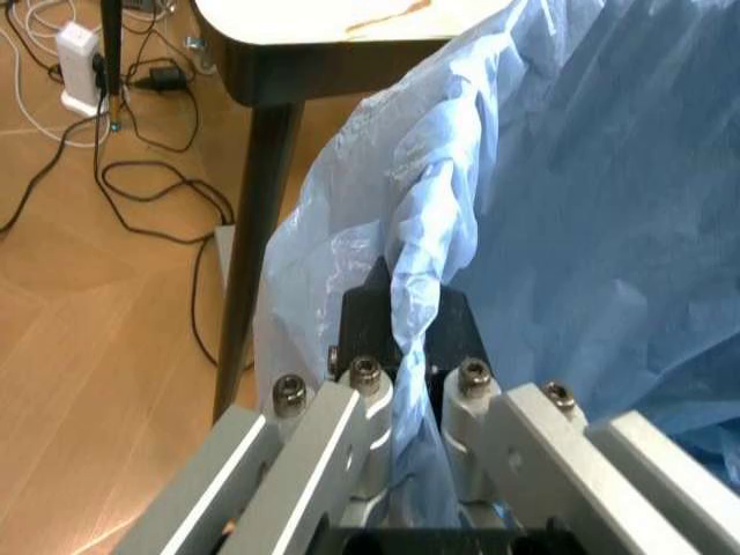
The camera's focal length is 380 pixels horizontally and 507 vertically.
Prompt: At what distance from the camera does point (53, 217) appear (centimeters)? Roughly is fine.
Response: 87 cm

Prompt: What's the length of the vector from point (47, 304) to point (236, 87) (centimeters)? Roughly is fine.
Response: 83 cm

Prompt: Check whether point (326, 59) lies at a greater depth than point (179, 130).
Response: nope

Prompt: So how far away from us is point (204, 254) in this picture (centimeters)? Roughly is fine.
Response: 98 cm

